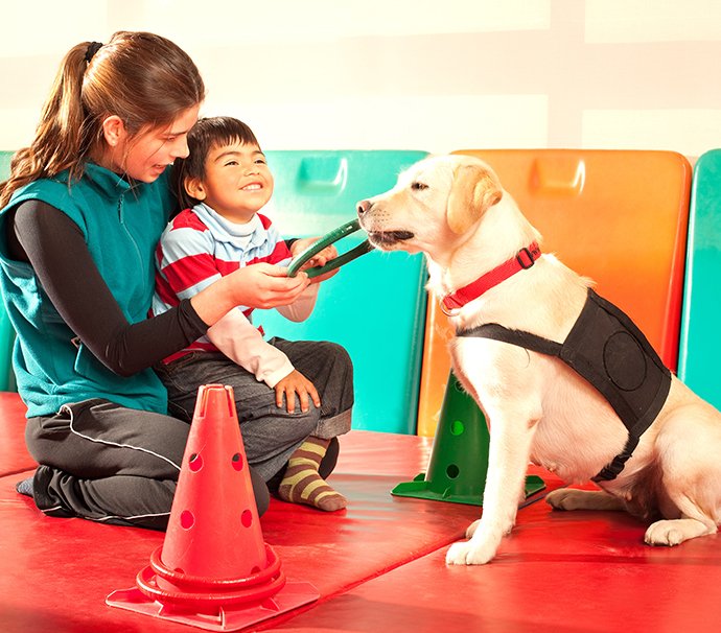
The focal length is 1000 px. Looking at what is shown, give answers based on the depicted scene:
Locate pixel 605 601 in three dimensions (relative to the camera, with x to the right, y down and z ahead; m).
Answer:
(0.42, 0.49, 1.71)

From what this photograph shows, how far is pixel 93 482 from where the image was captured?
7.04ft

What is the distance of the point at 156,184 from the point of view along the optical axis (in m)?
2.46

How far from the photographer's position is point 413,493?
7.91 ft

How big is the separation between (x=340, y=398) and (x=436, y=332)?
79 centimetres

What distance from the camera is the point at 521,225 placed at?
2.12 m

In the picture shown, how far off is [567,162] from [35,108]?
2326 mm

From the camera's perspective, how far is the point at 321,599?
5.65ft

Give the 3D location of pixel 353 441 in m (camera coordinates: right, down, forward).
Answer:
(-0.02, 0.37, 2.95)

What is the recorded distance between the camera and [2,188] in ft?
7.34

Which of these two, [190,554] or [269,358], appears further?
[269,358]

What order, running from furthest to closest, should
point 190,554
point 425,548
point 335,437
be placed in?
point 335,437 > point 425,548 > point 190,554

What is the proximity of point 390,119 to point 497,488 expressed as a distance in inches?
73.9

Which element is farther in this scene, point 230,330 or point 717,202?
point 717,202

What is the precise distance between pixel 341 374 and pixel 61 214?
759 mm

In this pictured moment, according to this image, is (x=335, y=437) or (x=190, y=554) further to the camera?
(x=335, y=437)

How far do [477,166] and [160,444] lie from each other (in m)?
0.87

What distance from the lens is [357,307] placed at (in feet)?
10.6

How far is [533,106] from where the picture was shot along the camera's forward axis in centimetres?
329

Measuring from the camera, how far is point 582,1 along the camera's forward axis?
319 centimetres

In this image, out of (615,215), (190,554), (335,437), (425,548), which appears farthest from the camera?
(615,215)

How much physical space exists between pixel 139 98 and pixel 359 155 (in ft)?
4.31

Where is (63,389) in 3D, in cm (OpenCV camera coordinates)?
(-65, 16, 220)
